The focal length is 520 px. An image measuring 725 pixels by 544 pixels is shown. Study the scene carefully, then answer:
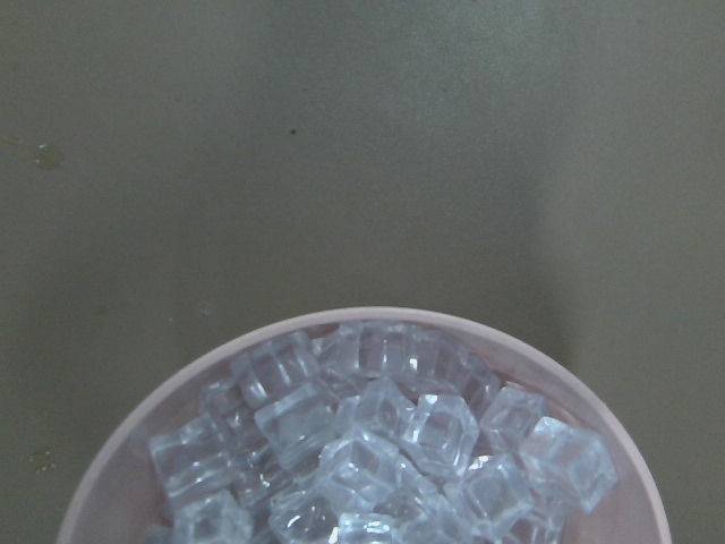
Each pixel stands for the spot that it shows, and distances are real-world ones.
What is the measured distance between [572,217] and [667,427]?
0.407 feet

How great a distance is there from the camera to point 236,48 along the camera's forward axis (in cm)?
24.4

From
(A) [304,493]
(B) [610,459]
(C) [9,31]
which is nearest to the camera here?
(B) [610,459]

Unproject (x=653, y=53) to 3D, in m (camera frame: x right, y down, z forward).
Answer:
(0.141, -0.105, 0.254)

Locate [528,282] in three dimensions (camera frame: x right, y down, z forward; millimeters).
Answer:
(83, 6, 263)

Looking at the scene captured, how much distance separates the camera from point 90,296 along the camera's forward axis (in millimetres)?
252

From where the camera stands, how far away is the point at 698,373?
0.895 ft

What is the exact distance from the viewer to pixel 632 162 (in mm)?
259

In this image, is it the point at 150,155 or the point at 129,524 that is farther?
the point at 150,155

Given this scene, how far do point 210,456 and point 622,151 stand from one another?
23.4cm

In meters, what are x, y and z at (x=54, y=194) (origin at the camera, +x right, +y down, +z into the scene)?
(-0.145, -0.036, 0.246)

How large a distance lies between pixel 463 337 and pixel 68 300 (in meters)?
0.189

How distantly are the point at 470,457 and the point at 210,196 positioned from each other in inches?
6.47

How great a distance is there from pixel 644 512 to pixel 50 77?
302 mm

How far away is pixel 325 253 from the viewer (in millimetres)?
256

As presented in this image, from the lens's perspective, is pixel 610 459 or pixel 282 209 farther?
pixel 282 209

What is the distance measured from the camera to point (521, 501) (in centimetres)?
20.4

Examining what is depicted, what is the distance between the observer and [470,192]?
0.256 meters

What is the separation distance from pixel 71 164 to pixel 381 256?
0.152 meters

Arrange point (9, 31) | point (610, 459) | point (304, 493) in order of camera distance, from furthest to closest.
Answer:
1. point (9, 31)
2. point (304, 493)
3. point (610, 459)

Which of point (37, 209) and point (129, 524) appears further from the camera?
point (37, 209)

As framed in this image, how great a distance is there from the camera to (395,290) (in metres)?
0.260

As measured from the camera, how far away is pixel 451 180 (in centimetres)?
25.5
